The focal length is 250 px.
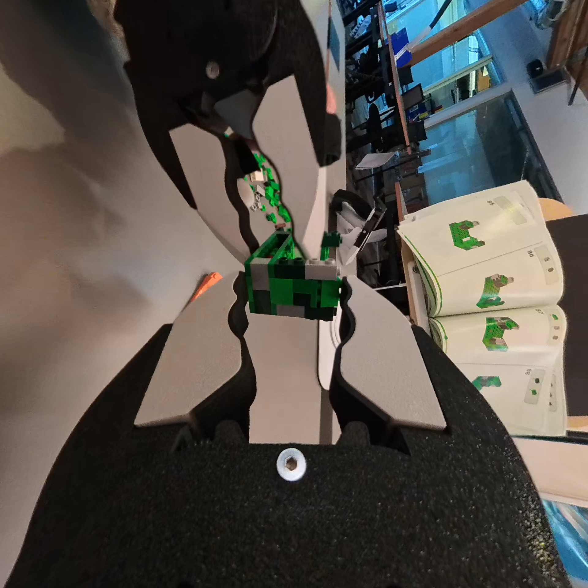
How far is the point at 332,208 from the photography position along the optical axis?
592 mm

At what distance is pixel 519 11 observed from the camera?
4.441m

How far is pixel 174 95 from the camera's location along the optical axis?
119 millimetres

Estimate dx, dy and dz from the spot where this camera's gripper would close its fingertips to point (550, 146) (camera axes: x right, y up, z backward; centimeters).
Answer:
(374.6, 215.1, -346.4)

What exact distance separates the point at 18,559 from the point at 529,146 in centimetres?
584.9

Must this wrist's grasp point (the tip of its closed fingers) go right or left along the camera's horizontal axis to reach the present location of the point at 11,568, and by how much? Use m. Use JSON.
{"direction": "left", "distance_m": 0.137}

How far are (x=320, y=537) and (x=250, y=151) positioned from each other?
0.601 ft

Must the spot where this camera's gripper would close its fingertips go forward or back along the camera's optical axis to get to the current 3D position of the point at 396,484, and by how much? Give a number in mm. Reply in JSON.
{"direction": "back", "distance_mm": 96}

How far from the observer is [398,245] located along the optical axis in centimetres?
191.9

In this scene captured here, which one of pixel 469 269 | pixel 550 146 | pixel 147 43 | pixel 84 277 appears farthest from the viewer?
pixel 550 146

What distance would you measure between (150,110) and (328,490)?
17.3 cm

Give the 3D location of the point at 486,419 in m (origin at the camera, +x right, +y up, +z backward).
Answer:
(0.048, -0.031, -0.062)

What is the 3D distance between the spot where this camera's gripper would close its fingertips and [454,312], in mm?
322

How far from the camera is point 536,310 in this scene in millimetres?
354

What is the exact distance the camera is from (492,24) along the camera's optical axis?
4.716 m

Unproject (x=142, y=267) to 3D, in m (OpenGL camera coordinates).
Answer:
(-0.120, 0.021, -0.195)

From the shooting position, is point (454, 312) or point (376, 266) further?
point (376, 266)

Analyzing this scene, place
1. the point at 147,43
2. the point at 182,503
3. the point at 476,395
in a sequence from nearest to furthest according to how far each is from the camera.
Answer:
the point at 182,503 → the point at 476,395 → the point at 147,43

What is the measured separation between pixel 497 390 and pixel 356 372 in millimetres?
427

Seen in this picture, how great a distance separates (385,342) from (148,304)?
0.184 m

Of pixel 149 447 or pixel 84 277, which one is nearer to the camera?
pixel 149 447

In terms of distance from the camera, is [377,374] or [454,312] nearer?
[377,374]

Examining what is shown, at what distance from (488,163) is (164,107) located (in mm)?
5663

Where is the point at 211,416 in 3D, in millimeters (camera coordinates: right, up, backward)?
(-22, -32, -64)

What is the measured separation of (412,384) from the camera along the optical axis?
7.0 centimetres

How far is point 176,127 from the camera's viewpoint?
129 mm

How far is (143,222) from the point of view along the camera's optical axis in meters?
0.201
